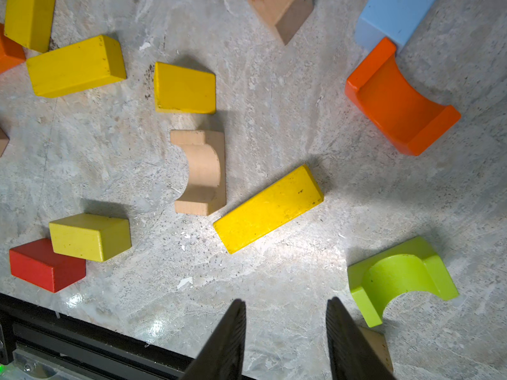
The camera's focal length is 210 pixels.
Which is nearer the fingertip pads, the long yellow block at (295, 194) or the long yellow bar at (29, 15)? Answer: long yellow block
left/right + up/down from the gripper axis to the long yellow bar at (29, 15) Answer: 215 mm to the left, 130 mm up
